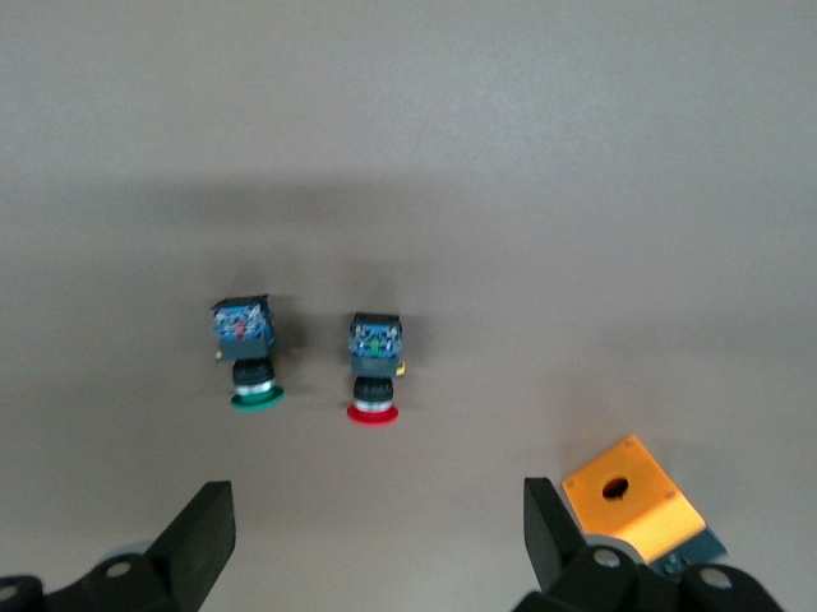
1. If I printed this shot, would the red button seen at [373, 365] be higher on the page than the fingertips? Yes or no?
yes
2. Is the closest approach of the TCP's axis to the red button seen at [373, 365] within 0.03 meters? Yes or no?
yes
